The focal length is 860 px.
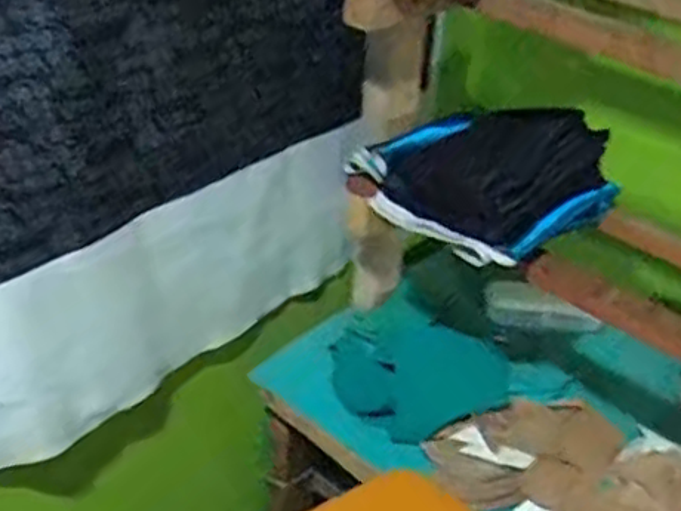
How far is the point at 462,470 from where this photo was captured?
930 mm

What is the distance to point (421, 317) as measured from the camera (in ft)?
3.72

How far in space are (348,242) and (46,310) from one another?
1.389ft

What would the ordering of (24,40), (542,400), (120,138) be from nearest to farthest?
(24,40) → (120,138) → (542,400)

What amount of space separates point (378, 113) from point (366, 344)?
0.957 feet

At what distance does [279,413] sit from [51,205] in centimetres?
42.0

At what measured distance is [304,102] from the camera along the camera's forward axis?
100.7 centimetres

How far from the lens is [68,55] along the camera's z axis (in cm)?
74.9

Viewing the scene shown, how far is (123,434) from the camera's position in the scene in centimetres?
110.4

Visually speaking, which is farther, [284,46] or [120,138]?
[284,46]

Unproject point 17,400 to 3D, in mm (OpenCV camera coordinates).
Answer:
(-334, 150, 887)

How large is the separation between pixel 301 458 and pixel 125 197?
1.574ft

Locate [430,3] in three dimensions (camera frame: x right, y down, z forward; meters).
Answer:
(0.089, -0.249, 0.851)

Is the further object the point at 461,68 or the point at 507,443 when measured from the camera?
the point at 461,68

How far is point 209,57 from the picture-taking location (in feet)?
2.88

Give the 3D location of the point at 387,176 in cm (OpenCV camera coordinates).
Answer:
(5.0, -8.4, 91.6)

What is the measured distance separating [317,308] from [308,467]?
220 millimetres

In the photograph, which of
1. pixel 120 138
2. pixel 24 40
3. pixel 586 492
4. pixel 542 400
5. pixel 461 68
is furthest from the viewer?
pixel 461 68

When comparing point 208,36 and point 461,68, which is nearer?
point 208,36

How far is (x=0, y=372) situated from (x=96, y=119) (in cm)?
27.5

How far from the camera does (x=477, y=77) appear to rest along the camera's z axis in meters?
1.25

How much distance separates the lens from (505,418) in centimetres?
101.1

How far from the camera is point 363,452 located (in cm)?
98.3
